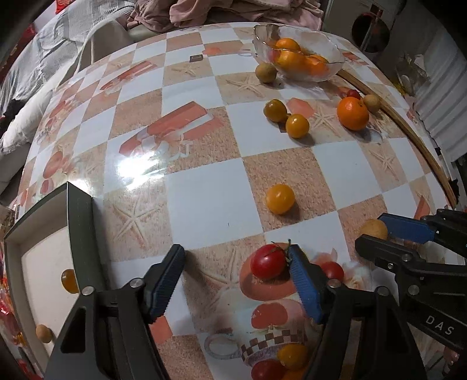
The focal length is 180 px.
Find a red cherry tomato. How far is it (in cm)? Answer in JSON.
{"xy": [268, 263], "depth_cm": 10.4}
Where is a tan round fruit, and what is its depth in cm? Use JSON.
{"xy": [265, 72], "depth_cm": 16.1}
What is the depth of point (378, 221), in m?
0.11
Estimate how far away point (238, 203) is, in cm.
13.3
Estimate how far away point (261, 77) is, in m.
0.17
